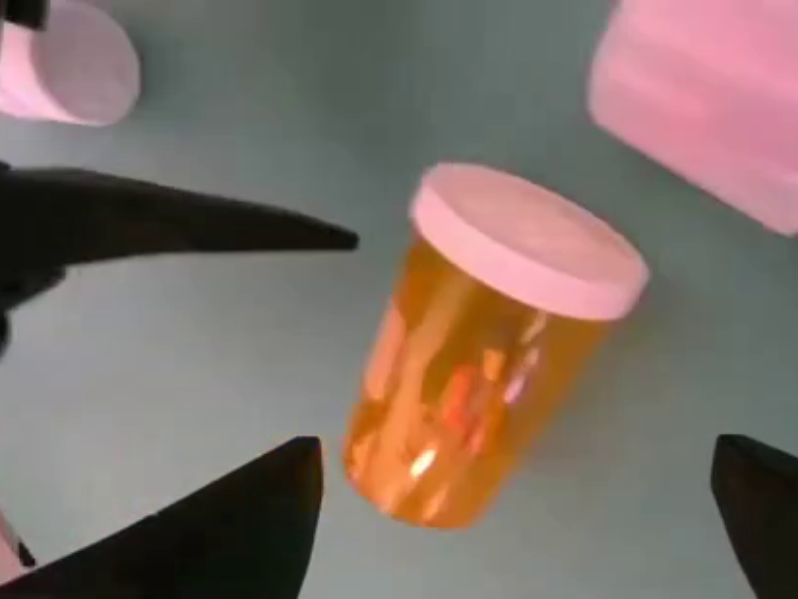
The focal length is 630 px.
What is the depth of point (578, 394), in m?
0.15
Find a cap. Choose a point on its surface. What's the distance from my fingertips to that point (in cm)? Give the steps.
Where the fingertips would meet: pixel (516, 457), depth ~ 10.9 cm
Cap: pixel (520, 235), depth ~ 10.9 cm
Ahead = object depth - fingertip depth = 10.9 - 10.9 = 0.0 cm
Right of the fingertips ~ 0.1 cm
Down from the fingertips ~ -3.8 cm
Straight-line distance = sqrt(ahead**2 + right**2 + down**2) = sqrt(0.0**2 + 0.1**2 + (-3.8)**2) = 3.8 cm
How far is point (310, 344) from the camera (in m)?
0.19
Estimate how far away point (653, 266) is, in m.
0.13
